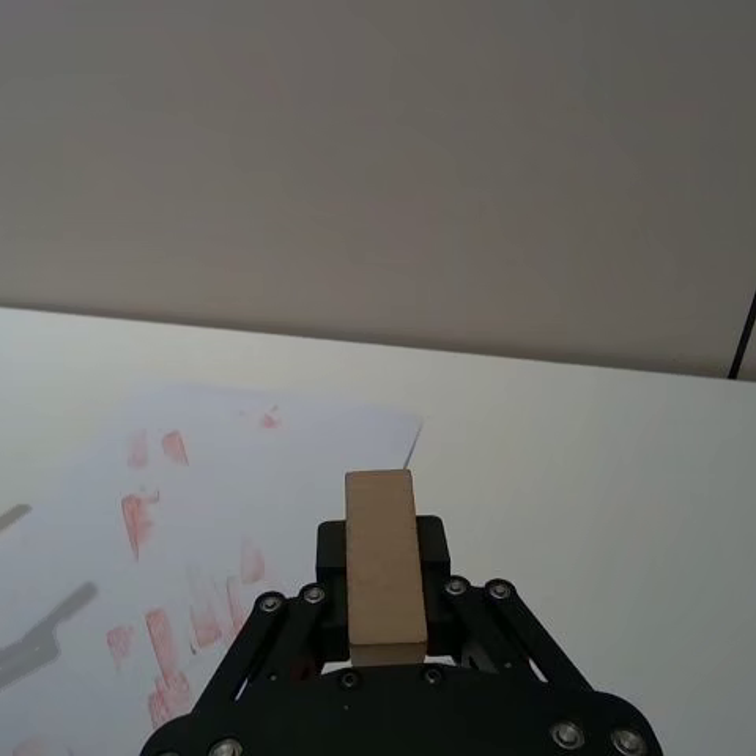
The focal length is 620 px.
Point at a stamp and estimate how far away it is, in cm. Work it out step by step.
Pixel: (381, 558)
Endpoints: (347, 568), (420, 565)
Span in the image = sqrt((420 - 347)^2 + (568 - 565)^2) = 73 px
Actual span: about 1.7 cm
Distance from the camera = focal length * actual span / span in the image = 620 * 1.7 / 73 = 14.4 cm
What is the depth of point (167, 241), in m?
0.46
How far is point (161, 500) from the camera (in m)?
0.35
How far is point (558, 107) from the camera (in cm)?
33.9
